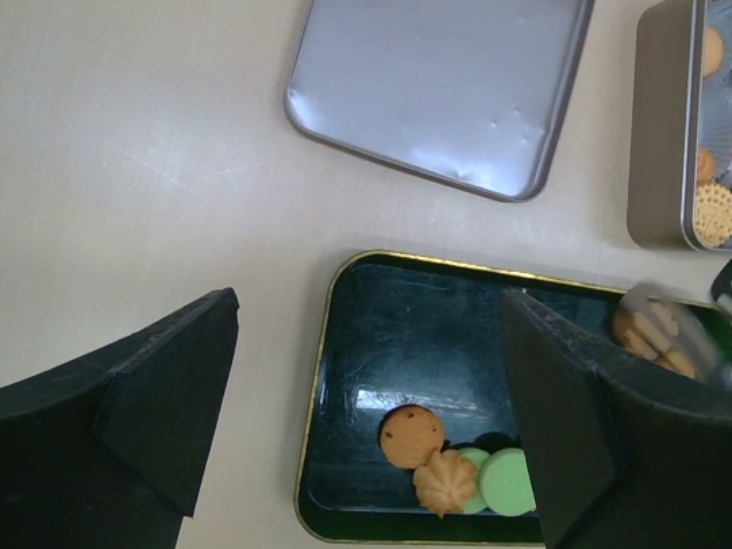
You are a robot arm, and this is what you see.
Query: Drag the green cookie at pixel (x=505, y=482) horizontally toward the nearest side edge of the frame. Which of its sides is at the front, left or right?
a: left b: right
Result: b
Query: One statement says the green cookie is right of the image centre; another says it is left. Which should be rejected, the first or the second?
a: the second b: the first
Result: a
